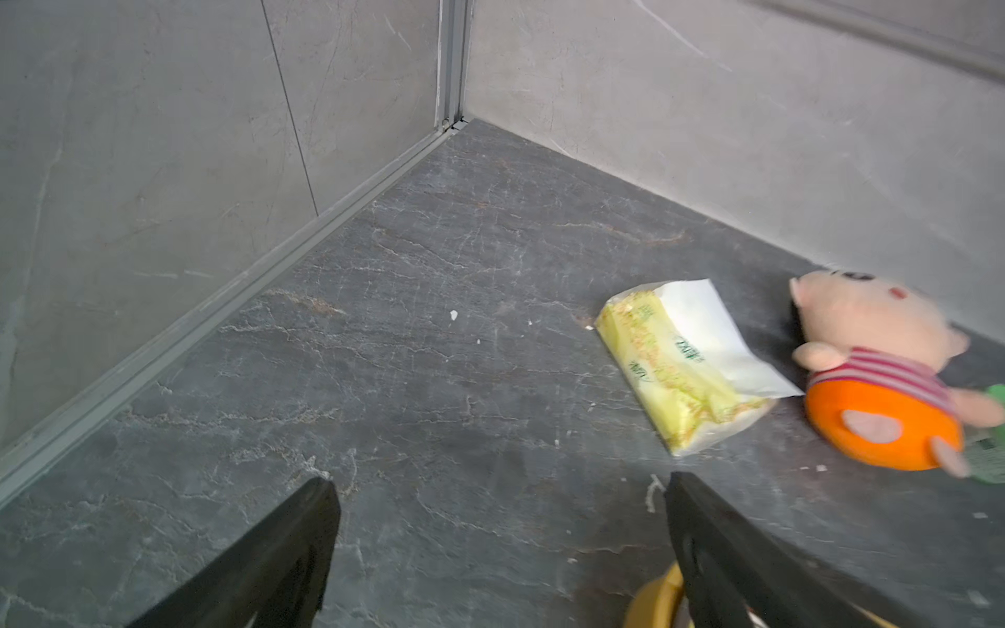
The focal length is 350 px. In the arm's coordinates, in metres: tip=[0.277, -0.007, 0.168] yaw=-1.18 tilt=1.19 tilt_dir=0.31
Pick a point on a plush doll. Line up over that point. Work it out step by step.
Plush doll: pixel (881, 336)
Where the gripper would land: (452, 570)
Offset right in the picture ≈ 0.339 m
Offset up in the picture ≈ 0.147 m
Picture right, in the arm's axes = (cos(yaw), sin(yaw)) = (cos(-1.18), sin(-1.18)) = (0.381, -0.925)
Picture up, in the arm's axes = (-sin(yaw), cos(yaw)) = (0.925, 0.381)
Move = offset right × picture right + offset up × picture up = 0.339 × (0.381, -0.925) + 0.147 × (0.925, 0.381) = (0.265, -0.258) m
Target = tip + move = (0.277, -0.007) + (0.265, -0.258) = (0.542, -0.265) m
Length of the move = √(0.265² + (-0.258)²) = 0.370 m
Lined up before moving (within 0.02 m)? 0.370 ≥ 0.02, so no
